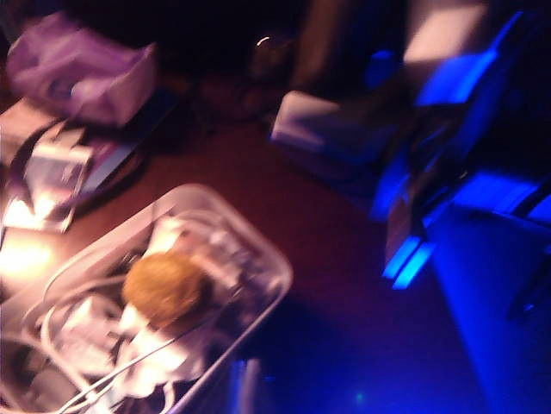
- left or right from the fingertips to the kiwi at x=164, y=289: left
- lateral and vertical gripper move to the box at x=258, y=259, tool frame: left: 14mm and down: 126mm
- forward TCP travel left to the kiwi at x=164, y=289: 168mm
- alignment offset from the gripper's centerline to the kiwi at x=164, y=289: left: 84mm and down: 121mm
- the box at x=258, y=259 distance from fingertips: 248mm
